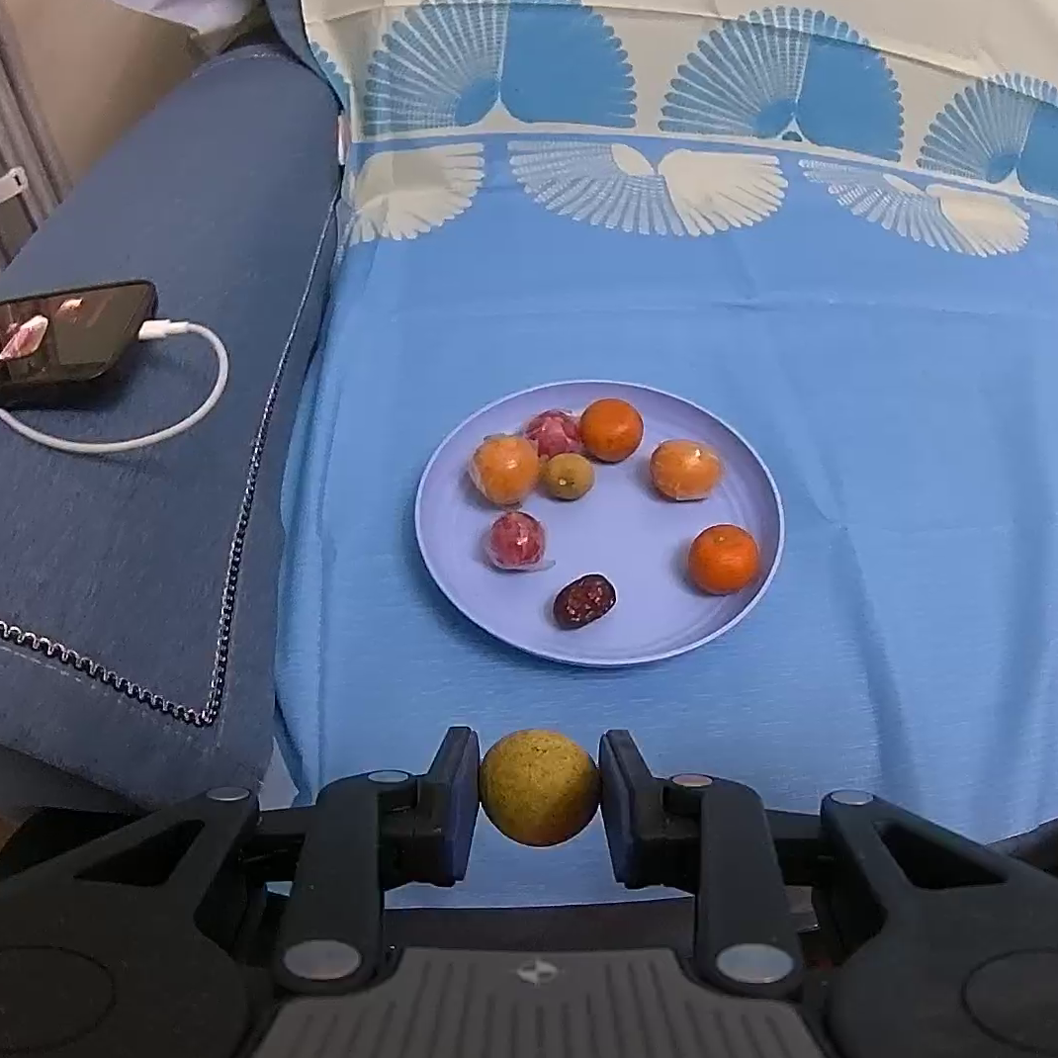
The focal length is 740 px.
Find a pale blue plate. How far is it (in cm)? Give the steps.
Location: (622, 529)
Edges: (415, 523), (782, 523)
Apparent size = 782 - 415 = 367 px
Physical size ≈ 19.9 cm
Distance = focal length * physical size / apparent size = 740 * 19.9 / 367 = 40.1 cm
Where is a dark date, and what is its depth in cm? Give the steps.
Location: (583, 600)
Edges: (554, 615), (612, 586)
Apparent size = sqrt((612 - 554)^2 + (615 - 586)^2) = 65 px
Physical size ≈ 3.3 cm
Distance = focal length * physical size / apparent size = 740 * 3.3 / 65 = 37.6 cm
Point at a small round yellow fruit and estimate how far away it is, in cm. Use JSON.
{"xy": [567, 476], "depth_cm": 40.9}
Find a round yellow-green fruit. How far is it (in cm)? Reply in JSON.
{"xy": [534, 779], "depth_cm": 12.9}
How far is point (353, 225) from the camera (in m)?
0.606
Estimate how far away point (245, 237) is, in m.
0.404
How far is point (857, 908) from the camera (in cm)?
7.3
